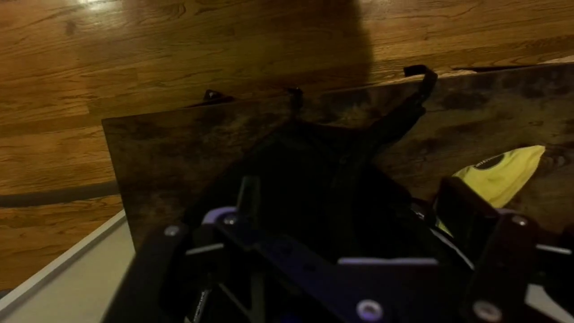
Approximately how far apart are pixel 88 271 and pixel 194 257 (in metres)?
0.953

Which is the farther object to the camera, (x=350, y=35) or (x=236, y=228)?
(x=350, y=35)

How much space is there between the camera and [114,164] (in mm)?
605

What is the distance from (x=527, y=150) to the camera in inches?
19.99

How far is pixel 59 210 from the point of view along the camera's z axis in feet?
5.221

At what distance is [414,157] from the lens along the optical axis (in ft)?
1.817

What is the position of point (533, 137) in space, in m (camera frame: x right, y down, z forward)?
(0.393, -0.040, 0.529)

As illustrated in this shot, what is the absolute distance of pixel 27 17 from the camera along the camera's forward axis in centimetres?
135.0

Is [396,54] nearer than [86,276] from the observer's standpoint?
No

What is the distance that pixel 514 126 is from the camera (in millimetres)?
528

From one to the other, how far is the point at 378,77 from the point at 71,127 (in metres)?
1.347

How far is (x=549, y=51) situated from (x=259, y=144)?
129.8 cm

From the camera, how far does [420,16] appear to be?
1.236 meters

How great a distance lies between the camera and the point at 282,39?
1.299 m

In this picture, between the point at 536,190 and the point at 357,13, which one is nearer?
the point at 536,190

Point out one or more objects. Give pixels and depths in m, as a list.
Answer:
- backpack (305, 179): 0.512 m

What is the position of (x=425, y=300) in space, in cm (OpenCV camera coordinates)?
(3.4, 3.4, 8.2)

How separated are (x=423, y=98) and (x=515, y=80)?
0.458 ft
